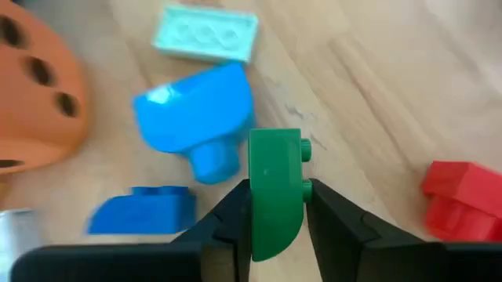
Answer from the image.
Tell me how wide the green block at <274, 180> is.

0.02 metres.

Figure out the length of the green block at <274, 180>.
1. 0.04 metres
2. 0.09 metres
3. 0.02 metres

1

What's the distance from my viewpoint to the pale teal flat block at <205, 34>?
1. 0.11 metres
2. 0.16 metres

2

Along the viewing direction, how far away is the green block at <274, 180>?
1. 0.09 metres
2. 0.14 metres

1

